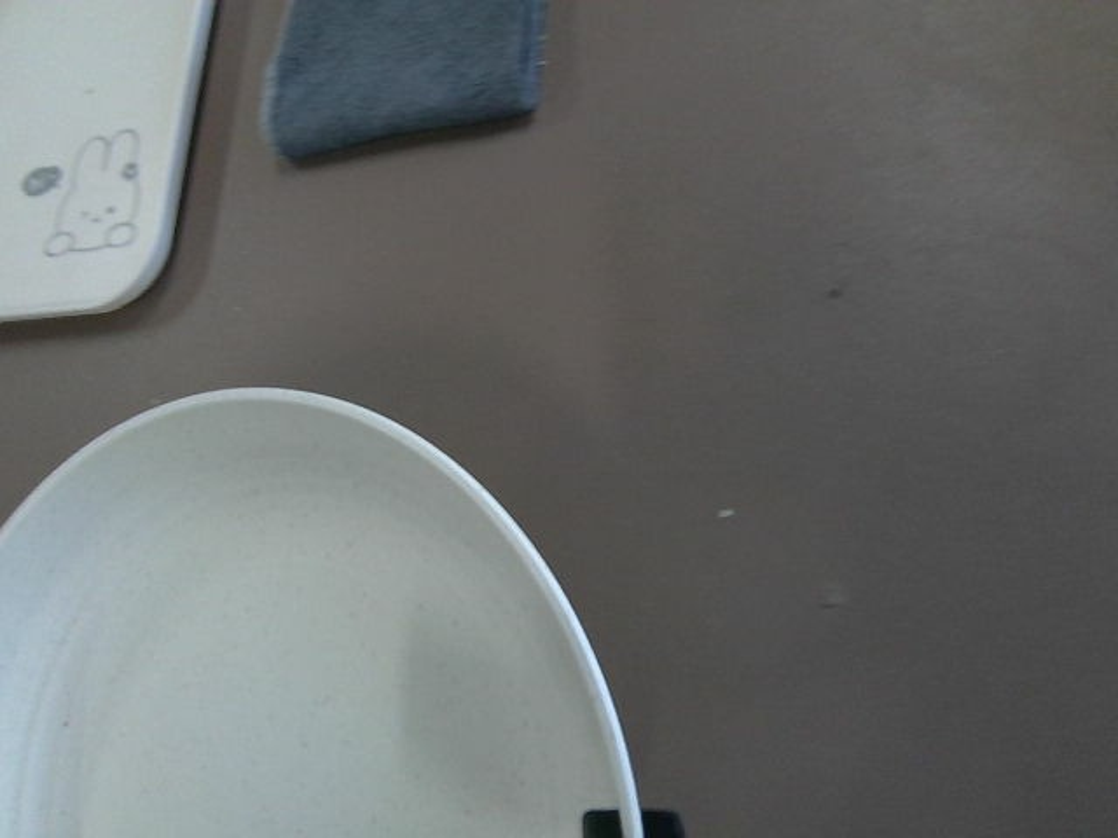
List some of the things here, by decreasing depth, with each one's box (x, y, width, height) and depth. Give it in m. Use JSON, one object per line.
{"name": "white cutting board", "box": [0, 0, 213, 321], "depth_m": 0.410}
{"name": "blue gray cloth", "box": [262, 0, 285, 159], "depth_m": 0.338}

